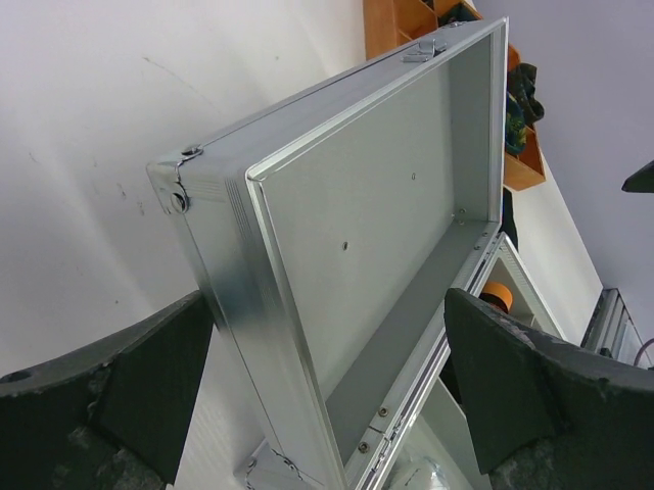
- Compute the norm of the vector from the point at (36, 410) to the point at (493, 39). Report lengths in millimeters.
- 288 mm
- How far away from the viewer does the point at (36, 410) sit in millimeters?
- 59 mm
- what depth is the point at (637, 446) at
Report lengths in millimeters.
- 56 mm
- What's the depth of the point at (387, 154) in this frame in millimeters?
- 227 mm
